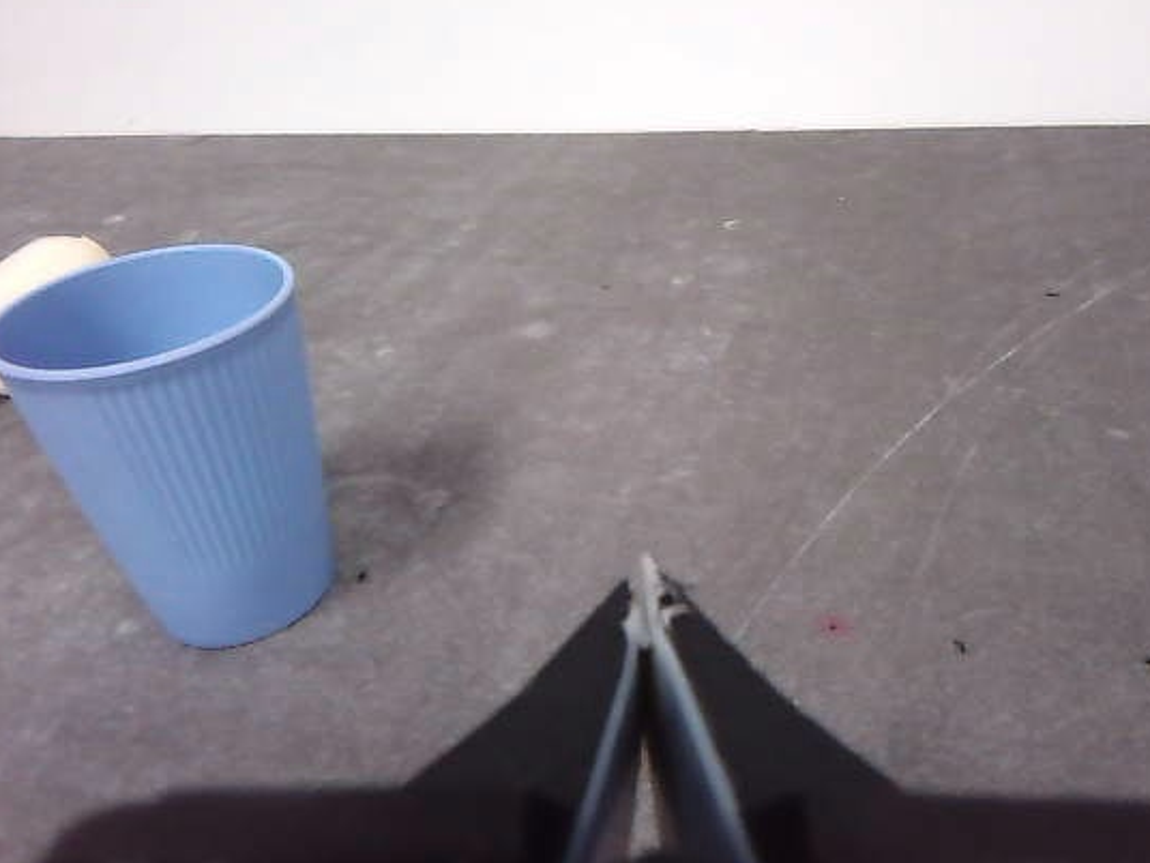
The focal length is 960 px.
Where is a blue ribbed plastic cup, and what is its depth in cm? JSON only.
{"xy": [151, 368], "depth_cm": 24.4}
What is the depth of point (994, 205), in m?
0.573
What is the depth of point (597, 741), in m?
0.087
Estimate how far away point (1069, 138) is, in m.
0.667
